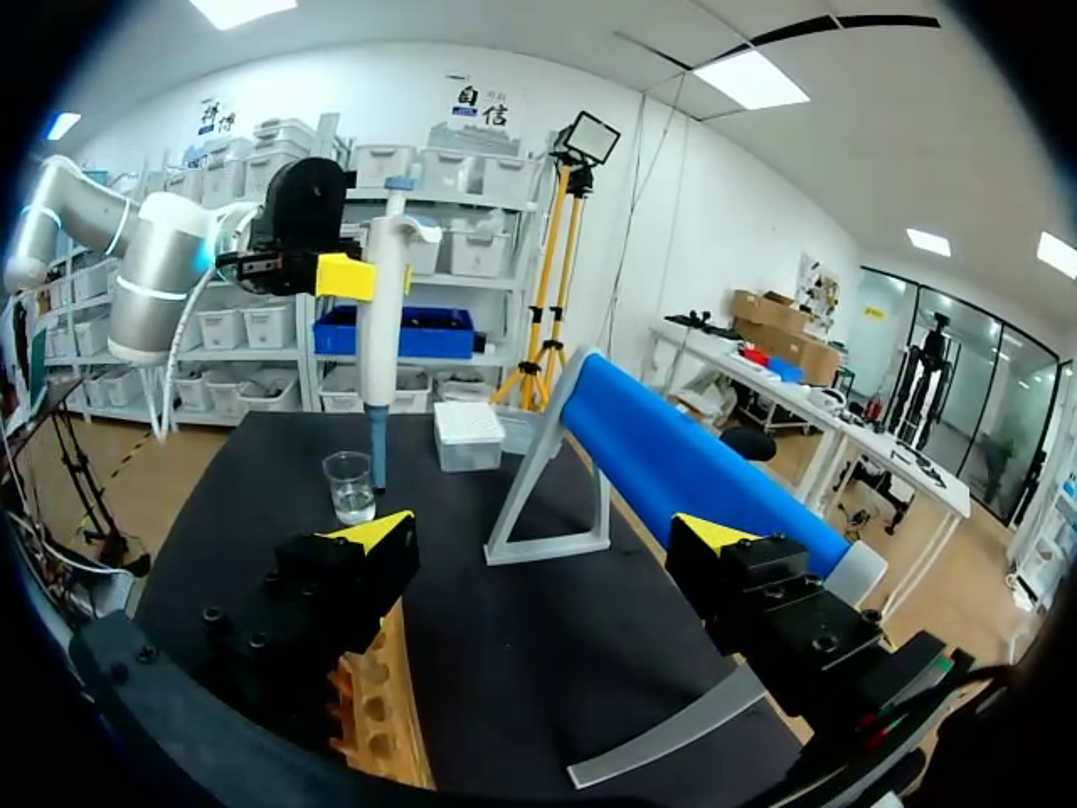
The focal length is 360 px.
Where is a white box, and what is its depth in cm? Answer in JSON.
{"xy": [468, 433], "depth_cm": 56.1}
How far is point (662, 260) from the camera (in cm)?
258.8
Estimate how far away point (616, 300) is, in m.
2.58
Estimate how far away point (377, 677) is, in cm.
16.7
